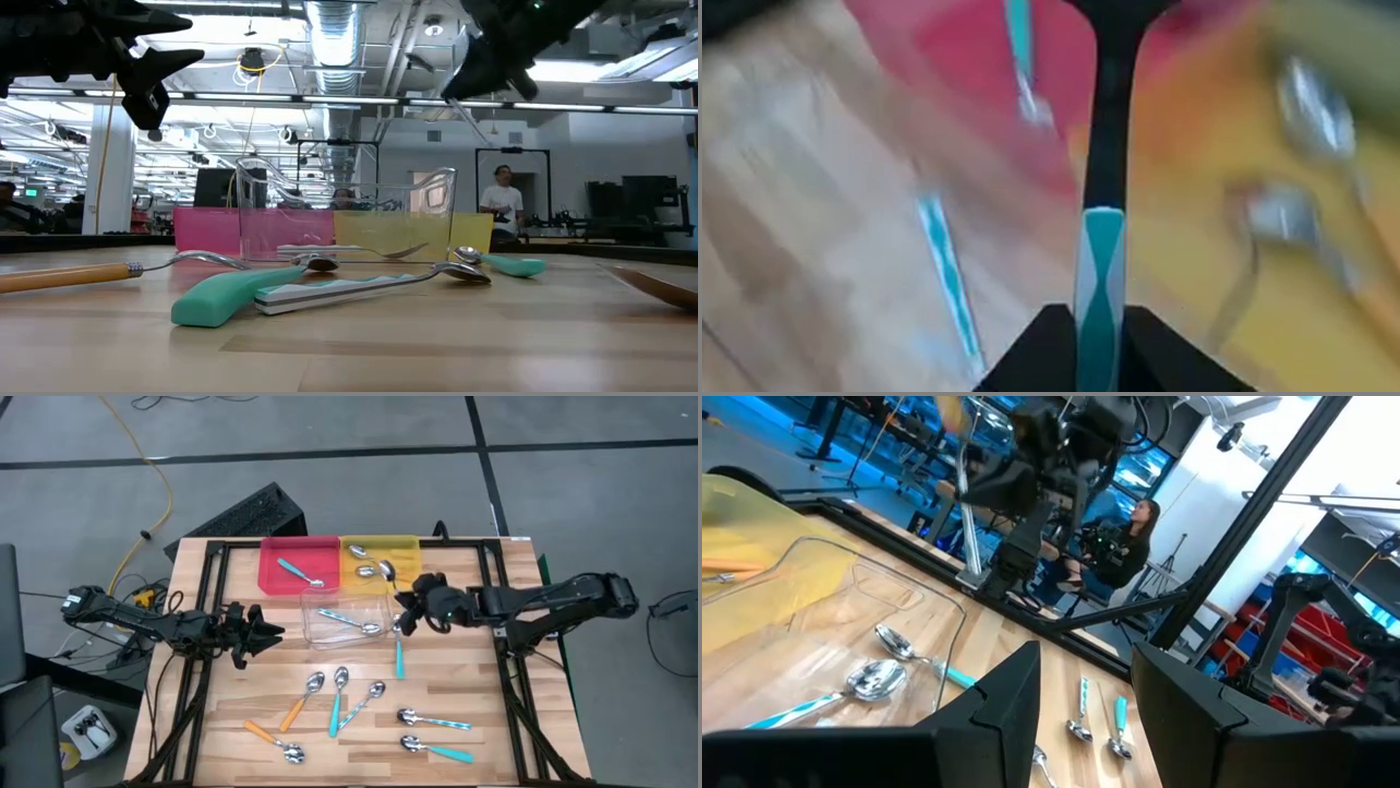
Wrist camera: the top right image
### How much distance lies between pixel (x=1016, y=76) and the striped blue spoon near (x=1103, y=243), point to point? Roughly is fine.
Straight-line distance, pixel (x=1016, y=76) to the striped blue spoon near (x=1103, y=243): 39cm.

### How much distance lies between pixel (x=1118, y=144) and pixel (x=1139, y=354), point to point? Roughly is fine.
Straight-line distance, pixel (x=1118, y=144) to pixel (x=1139, y=354): 4cm.

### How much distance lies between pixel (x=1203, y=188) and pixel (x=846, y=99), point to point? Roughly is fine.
Straight-line distance, pixel (x=1203, y=188) to pixel (x=846, y=99): 28cm.

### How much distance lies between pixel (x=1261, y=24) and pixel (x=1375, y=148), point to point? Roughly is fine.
Straight-line distance, pixel (x=1261, y=24) to pixel (x=1375, y=148): 10cm.

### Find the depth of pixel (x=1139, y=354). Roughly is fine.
From the viewpoint of this photo, pixel (x=1139, y=354) is 9cm away.

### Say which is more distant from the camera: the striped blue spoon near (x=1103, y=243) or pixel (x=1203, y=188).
Out of the striped blue spoon near (x=1103, y=243) and pixel (x=1203, y=188), the one further from the camera is pixel (x=1203, y=188).

